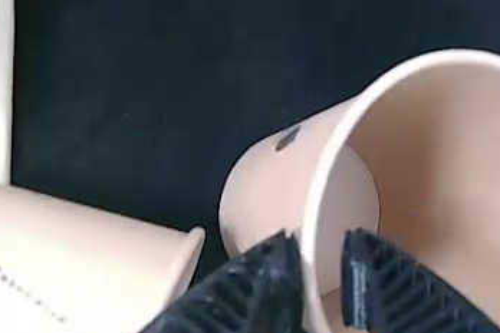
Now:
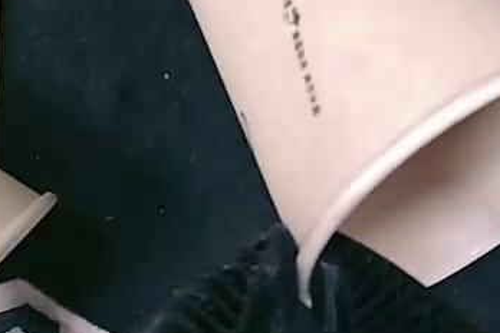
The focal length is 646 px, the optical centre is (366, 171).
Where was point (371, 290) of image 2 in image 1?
on the gripper
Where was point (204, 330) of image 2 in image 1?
on the gripper
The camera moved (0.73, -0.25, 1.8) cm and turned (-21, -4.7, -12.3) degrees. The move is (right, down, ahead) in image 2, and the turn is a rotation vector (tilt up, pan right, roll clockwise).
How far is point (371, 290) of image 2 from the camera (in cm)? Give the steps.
Same point in image 1: it moves with the camera, so can't triangulate
Depth ≈ 11.3 cm
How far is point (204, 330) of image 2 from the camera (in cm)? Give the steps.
Same point in image 1: it moves with the camera, so can't triangulate
Depth ≈ 10.3 cm
